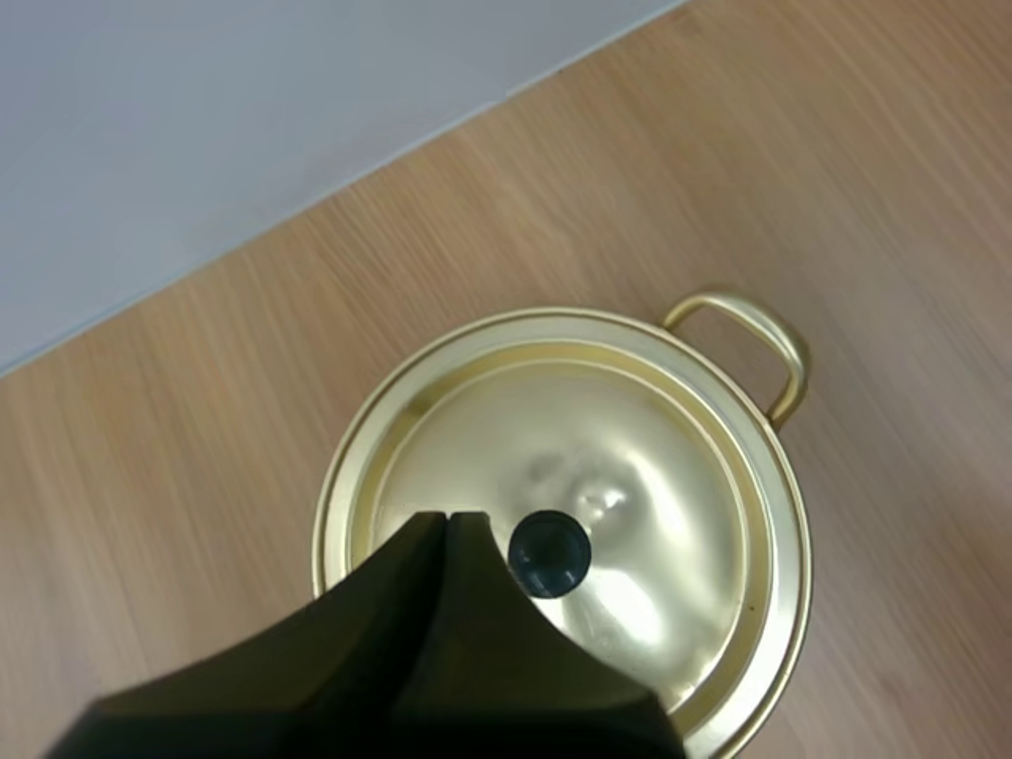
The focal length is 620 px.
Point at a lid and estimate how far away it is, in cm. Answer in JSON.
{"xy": [630, 478], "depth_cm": 21.6}
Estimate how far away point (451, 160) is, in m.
0.316
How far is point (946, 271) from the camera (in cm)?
27.8
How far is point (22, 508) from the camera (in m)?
0.311
